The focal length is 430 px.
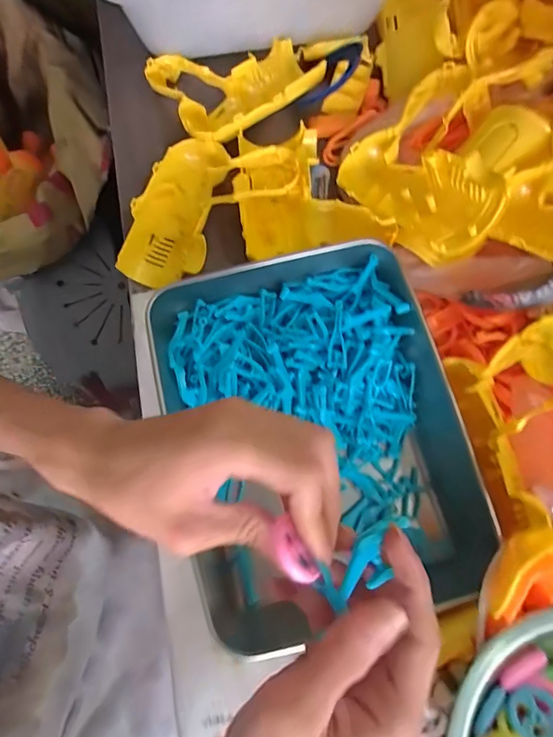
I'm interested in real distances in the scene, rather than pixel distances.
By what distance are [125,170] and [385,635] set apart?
0.474 meters

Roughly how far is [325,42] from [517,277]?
0.279 meters

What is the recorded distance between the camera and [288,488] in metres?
0.182

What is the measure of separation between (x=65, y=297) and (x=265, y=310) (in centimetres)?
45.2

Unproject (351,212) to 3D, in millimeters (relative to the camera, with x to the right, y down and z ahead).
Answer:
(61, -130, 365)

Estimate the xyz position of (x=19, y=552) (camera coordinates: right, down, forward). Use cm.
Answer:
(-18.4, 13.0, 29.7)

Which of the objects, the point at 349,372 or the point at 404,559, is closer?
the point at 404,559

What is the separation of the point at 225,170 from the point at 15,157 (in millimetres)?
502

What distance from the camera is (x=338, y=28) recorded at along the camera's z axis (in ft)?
1.340

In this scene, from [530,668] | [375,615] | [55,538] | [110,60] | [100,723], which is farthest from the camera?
[110,60]

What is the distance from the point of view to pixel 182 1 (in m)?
0.334

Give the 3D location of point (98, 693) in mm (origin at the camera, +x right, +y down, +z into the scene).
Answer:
(-153, 277, 362)

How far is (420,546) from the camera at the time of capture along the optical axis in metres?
0.328

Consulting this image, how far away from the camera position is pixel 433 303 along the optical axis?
1.187 feet

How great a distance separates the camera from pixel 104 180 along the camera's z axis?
25.66 inches

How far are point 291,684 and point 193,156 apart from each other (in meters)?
0.376

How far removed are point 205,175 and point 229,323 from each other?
14.5 cm

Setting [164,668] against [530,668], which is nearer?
[530,668]

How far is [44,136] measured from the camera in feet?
2.411

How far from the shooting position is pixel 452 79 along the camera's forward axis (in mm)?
351

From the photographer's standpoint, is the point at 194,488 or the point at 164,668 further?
the point at 164,668

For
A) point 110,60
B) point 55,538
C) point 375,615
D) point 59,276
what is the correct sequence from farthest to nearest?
point 59,276 → point 110,60 → point 55,538 → point 375,615

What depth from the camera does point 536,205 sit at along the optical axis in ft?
1.058
